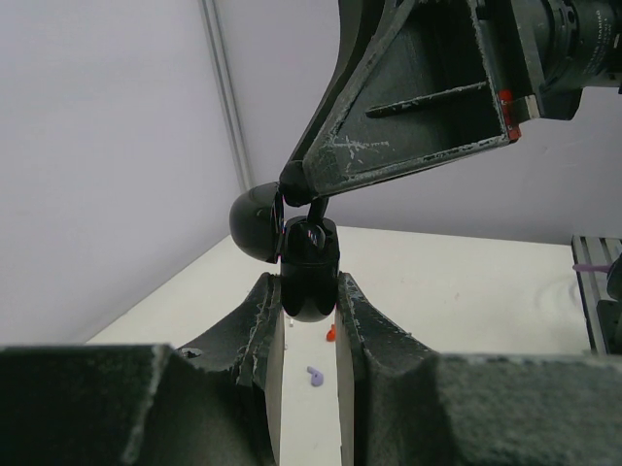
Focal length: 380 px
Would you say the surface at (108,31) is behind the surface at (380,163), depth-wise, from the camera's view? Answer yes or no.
yes

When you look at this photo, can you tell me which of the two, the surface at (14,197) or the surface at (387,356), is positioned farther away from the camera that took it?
the surface at (14,197)

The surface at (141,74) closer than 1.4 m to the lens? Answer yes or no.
yes

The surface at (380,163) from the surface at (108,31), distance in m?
0.687 m

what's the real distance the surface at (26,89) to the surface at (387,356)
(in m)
0.659 m

